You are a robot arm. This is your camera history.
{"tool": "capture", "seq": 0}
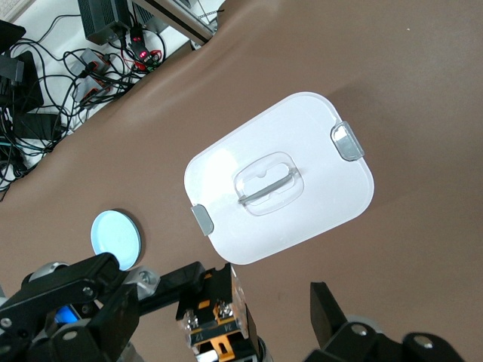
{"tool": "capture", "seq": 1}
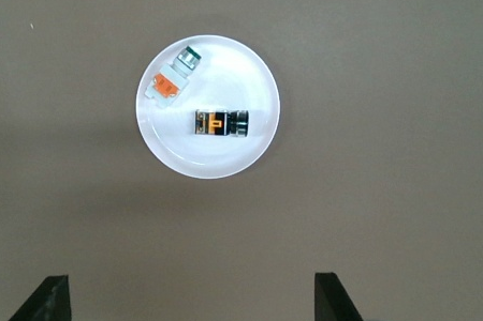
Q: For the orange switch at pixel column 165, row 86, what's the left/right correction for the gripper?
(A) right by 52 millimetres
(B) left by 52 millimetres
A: B
